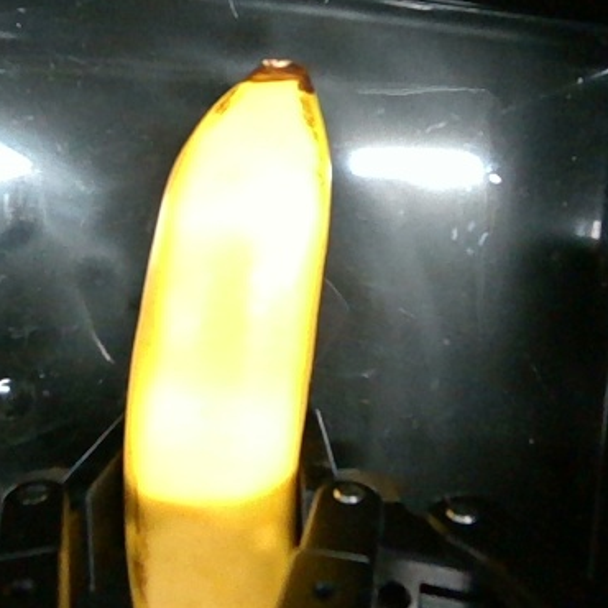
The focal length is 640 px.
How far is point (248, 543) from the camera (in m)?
0.121
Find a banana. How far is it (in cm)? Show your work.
Position in the image: (229, 309)
Opposite edges: (136, 329), (313, 348)
Size in the image = sqrt((313 - 136)**2 + (348 - 329)**2) = 178 px
True size ~ 3.6 cm
Distance = focal length * true size / size in the image = 640 * 3.6 / 178 = 12.9 cm
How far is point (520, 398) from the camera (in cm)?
16.2
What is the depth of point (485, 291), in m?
0.162
